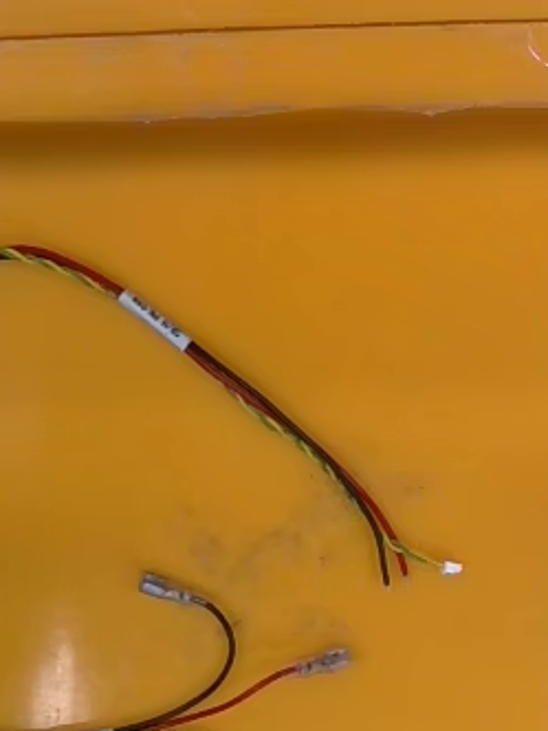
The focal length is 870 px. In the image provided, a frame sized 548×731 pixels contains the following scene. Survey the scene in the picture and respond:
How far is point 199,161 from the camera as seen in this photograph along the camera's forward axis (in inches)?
9.32

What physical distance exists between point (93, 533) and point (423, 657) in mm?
113

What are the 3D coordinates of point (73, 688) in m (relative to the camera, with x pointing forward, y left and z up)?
(0.290, 0.065, -0.105)

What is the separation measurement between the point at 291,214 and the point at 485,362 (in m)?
0.07

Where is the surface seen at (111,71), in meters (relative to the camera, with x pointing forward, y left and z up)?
(0.171, 0.032, 0.058)

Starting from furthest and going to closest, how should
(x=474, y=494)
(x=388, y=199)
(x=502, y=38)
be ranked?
1. (x=474, y=494)
2. (x=388, y=199)
3. (x=502, y=38)

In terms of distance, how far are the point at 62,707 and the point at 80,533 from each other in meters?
0.07

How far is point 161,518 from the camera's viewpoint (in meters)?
0.27

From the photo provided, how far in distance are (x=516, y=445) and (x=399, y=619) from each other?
6.8cm

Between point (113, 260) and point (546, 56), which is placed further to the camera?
point (113, 260)

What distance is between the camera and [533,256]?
24.1cm

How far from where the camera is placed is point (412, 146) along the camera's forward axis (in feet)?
0.77

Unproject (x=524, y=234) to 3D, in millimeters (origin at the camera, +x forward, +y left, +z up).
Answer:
(239, -70, 37)

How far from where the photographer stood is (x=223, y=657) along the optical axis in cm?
28.4

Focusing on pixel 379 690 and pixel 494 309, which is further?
pixel 379 690

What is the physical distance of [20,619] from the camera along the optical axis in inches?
11.13

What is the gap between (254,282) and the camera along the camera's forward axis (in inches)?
9.69

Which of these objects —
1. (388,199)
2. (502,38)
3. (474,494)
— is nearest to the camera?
(502,38)

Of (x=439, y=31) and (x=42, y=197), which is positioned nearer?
(x=439, y=31)

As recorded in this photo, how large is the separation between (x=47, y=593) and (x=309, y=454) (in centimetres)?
9.5

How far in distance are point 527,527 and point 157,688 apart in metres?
0.13

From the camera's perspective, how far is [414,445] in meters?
0.26

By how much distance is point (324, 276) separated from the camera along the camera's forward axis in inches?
9.64
